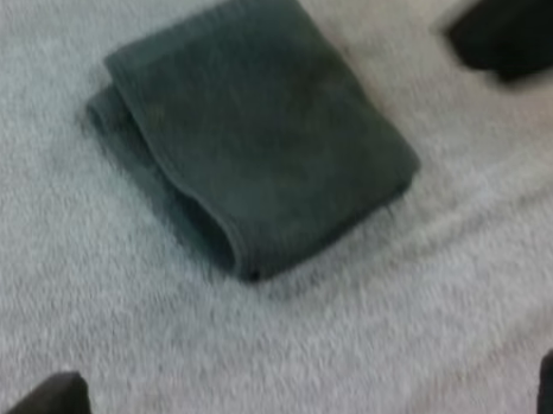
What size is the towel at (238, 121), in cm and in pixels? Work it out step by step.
True size ≈ 15.2 cm
Endpoints: (167, 29), (331, 241)
Apparent size = √((331 - 167)² + (241 - 29)²) = 268 px
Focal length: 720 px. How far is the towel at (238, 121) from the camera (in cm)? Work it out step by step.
Distance = focal length × true size / apparent size = 720 × 15.2 / 268 = 40.8 cm
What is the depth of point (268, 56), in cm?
42.6
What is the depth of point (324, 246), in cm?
39.3
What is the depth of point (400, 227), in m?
0.419
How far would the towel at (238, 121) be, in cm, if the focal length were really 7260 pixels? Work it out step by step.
Distance = focal length × true size / apparent size = 7260 × 15.2 / 268 = 411.8 cm
